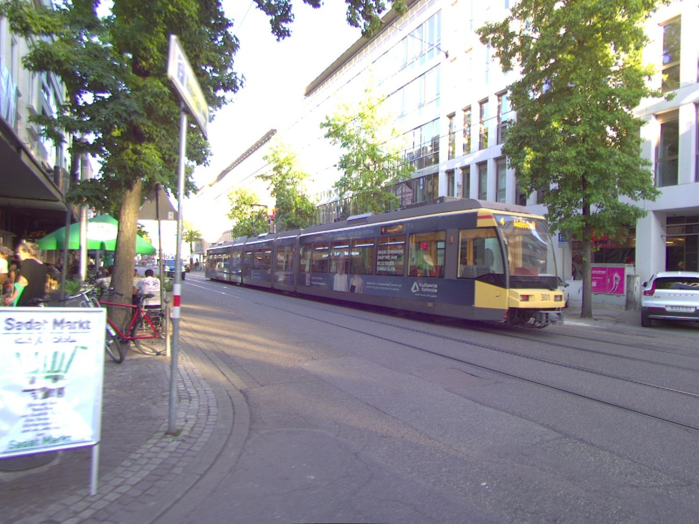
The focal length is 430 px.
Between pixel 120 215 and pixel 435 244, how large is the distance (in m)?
10.8

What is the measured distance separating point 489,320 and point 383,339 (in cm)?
475

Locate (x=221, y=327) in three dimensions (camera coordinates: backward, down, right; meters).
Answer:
(-10.44, 1.53, -3.14)

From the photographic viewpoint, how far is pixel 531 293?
997 centimetres

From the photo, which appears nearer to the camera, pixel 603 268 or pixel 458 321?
pixel 458 321

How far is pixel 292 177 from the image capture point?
133ft

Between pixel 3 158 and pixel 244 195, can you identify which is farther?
pixel 244 195

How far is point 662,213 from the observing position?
1736 centimetres

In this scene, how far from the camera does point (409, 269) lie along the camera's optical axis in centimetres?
1279

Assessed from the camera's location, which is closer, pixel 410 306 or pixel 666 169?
pixel 410 306

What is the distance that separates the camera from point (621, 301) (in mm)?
17284

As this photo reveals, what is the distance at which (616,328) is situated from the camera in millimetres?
11807

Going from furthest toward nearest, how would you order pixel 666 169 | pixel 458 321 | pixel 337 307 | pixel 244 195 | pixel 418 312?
pixel 244 195 → pixel 666 169 → pixel 337 307 → pixel 418 312 → pixel 458 321

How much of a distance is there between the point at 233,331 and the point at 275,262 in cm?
1403

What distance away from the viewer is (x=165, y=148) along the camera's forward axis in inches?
281

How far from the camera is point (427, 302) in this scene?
11958mm

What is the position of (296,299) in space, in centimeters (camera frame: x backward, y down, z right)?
(-1831, 154, -227)

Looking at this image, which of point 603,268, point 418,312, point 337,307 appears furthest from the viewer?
point 603,268

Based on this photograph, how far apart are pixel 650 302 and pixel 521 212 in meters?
5.77

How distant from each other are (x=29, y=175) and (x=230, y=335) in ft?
23.6

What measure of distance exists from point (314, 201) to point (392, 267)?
32.4 meters

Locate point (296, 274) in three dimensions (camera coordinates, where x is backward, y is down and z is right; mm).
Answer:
(-20682, 558, -2551)

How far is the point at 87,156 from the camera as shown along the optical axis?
248 inches
